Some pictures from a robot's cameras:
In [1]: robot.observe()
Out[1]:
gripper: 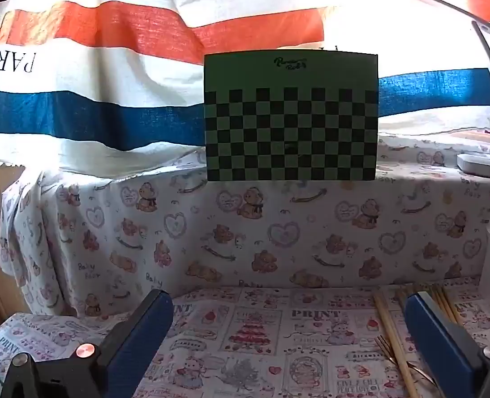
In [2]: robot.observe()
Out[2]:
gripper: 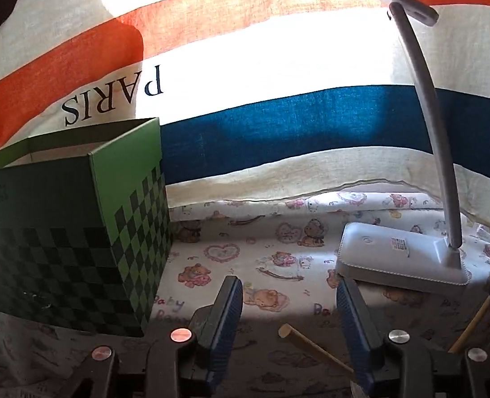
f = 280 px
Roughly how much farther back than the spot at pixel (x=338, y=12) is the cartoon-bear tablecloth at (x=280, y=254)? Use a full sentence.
In this image, the cartoon-bear tablecloth at (x=280, y=254) is behind the spot at pixel (x=338, y=12) by roughly 6.9 cm.
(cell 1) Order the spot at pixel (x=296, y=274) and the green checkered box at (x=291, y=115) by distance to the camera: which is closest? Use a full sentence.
From the camera's viewpoint, the closer of the spot at pixel (x=296, y=274) and the green checkered box at (x=291, y=115) is the green checkered box at (x=291, y=115).
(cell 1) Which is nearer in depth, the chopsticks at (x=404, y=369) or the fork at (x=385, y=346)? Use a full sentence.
Measured from the camera, the closer of the chopsticks at (x=404, y=369) and the fork at (x=385, y=346) is the chopsticks.
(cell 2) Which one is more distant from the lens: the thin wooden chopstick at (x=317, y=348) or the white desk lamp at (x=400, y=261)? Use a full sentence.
Of the thin wooden chopstick at (x=317, y=348) and the white desk lamp at (x=400, y=261), the one with the larger depth is the white desk lamp.
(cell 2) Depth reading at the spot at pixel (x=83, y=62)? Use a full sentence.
The spot at pixel (x=83, y=62) has a depth from the camera of 20.9 cm.
